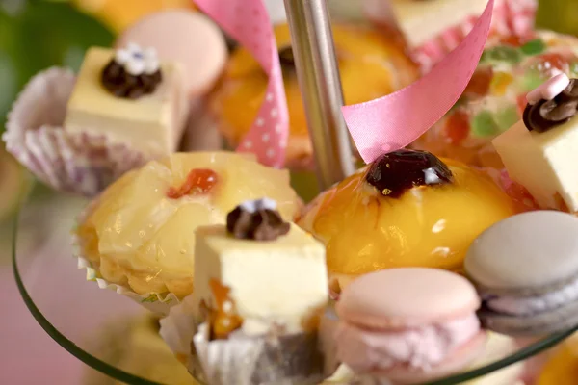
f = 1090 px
Q: Is the breadth of the white cake square located at (263, 275) smaller than 3 inches?
(1) Yes
(2) No
A: 1
Q: Determine the physical width of the macaron located at (408, 323).
(1) 0.5 inches
(2) 0.3 inches
(3) 1.4 inches
(4) 0.8 inches
A: 3
Q: How long is the pastry located at (171, 218) please?
(1) 2.7 inches
(2) 1.3 inches
A: 1
